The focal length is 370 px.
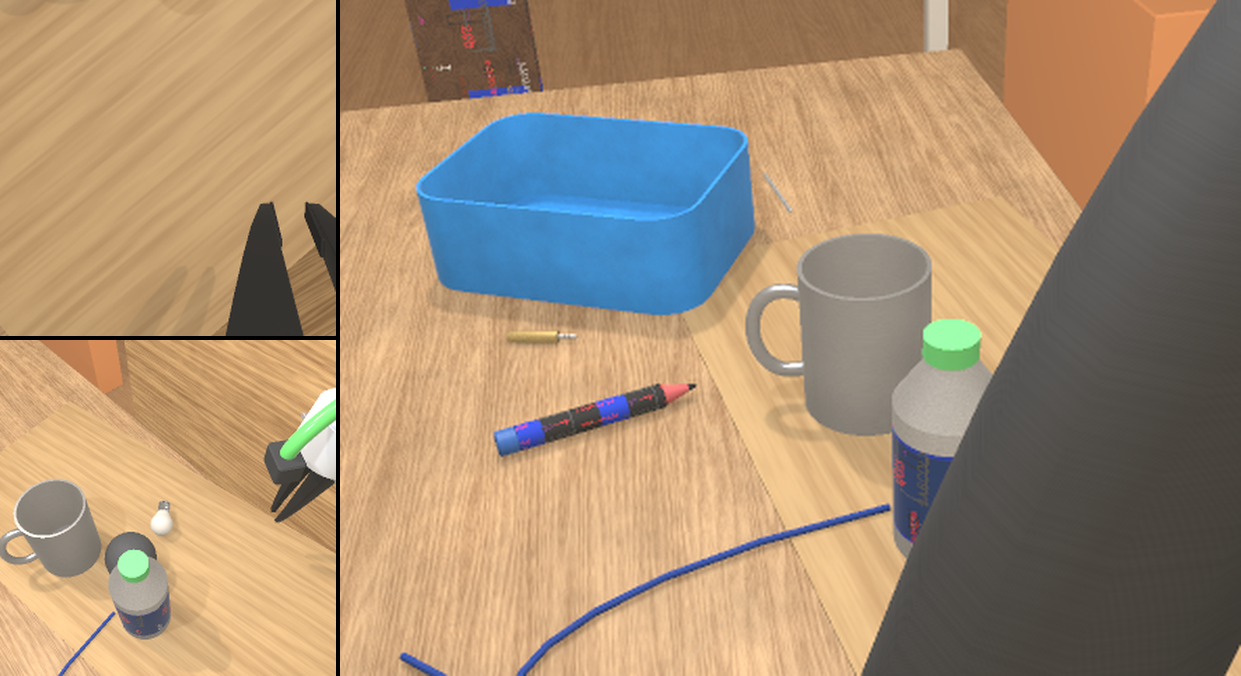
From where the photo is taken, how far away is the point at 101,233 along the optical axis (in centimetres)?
21.1

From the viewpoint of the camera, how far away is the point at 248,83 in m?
0.193

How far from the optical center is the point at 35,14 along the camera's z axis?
0.201 meters

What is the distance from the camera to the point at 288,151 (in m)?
0.195

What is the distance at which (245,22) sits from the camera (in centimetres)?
19.0

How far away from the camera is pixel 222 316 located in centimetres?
21.0

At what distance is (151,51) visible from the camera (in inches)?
7.76

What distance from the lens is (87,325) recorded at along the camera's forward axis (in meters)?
0.218

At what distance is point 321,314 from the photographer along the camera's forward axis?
2.149 ft
